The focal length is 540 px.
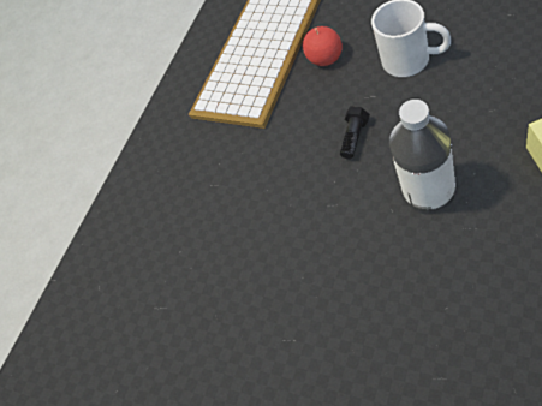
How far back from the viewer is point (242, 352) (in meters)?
0.676

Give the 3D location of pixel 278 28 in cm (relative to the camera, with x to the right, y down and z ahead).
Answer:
(1.3, -28.9, 89.4)

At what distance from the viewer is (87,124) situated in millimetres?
2319

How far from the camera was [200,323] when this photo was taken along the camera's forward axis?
713 mm

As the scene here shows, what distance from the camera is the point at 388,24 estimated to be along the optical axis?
77.9 cm

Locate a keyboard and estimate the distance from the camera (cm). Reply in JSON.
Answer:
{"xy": [269, 30], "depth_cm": 90.0}

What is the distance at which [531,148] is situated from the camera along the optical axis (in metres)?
0.642

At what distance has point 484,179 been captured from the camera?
662 millimetres

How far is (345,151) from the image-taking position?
0.726m

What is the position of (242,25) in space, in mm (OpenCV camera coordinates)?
(-46, -300, 924)

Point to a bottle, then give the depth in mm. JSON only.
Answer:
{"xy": [423, 159], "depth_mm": 562}

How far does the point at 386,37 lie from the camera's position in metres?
0.722

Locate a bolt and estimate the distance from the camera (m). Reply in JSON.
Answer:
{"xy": [353, 130], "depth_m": 0.739}
